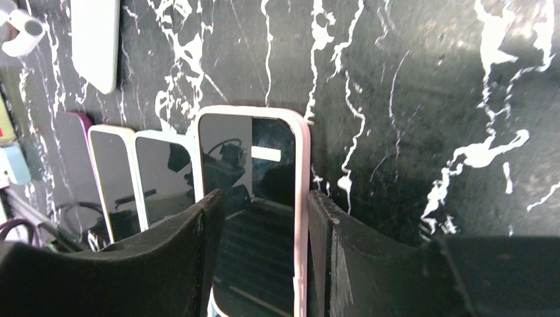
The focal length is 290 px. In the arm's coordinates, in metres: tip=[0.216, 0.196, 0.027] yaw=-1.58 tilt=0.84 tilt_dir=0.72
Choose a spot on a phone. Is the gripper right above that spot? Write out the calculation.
Phone: at (253, 139)
Going straight down, the gripper lands at: (274, 190)
Gap right in the image ≈ -0.013 m
Gap up in the image ≈ 0.027 m
Image right, in the arm's axes = (cos(yaw), sin(yaw)) = (cos(-1.58), sin(-1.58)) = (-0.009, -1.000)
Image up, in the arm's axes = (-sin(yaw), cos(yaw)) = (1.000, -0.009)
Move = gap right · image right + gap up · image up = -0.013 · (-0.009, -1.000) + 0.027 · (1.000, -0.009) = (0.027, 0.013) m
Target = tip + move = (0.216, 0.196) + (0.027, 0.013) = (0.243, 0.209) m
Length of the move = √(0.027² + 0.013²) = 0.030 m
Lined up (within 0.02 m)? 0.030 ≥ 0.02, so no
